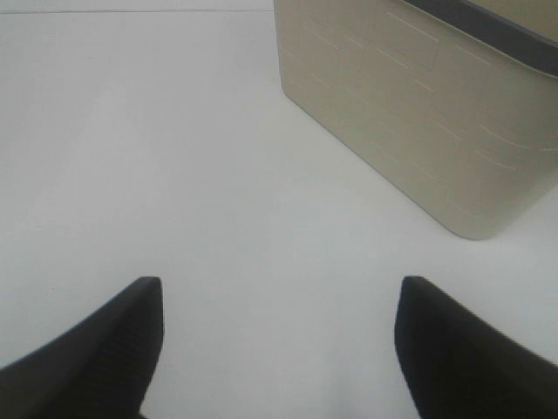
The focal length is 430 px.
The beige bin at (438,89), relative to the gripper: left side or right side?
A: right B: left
A: right
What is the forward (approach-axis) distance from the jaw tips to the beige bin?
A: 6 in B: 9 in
B: 9 in
